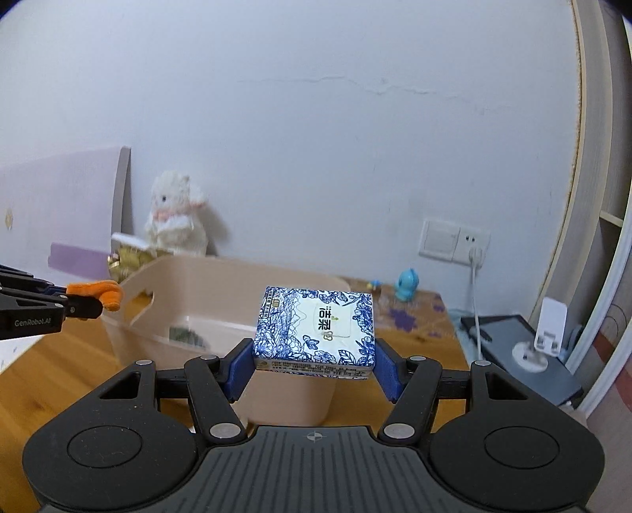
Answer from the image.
Does a leftward nudge carry the dark tablet toward the centre or away from the centre of the image?

toward the centre

If sunlight bounced off a mirror at the blue-and-white tissue pack and landed on the dark tablet, which way in the frame would the reflected light travel, right or left?

right

Suppose someone insists the blue-and-white tissue pack is not farther from the camera than the dark tablet. Are they right or wrong?

right

Splitting the image down the middle and listing items per half, on which half's list, right or left, does the white stand at 545,335 appear?

right

